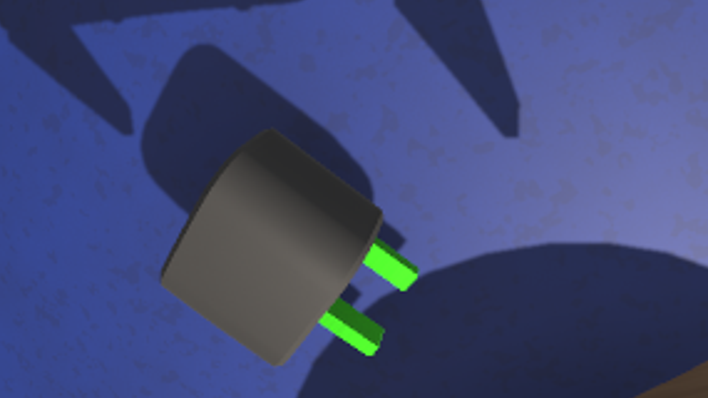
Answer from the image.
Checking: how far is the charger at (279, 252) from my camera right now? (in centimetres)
The estimated depth of the charger at (279, 252) from the camera is 12.6 centimetres.
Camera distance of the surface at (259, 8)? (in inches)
The camera is separated from the surface at (259, 8) by 5.7 inches.
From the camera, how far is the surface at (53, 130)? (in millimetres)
Looking through the camera, the surface at (53, 130) is about 174 millimetres away.
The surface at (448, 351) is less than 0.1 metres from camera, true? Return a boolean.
False
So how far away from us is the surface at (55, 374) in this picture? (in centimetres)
The estimated depth of the surface at (55, 374) from the camera is 21.6 centimetres.
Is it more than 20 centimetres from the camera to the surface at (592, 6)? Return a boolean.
False
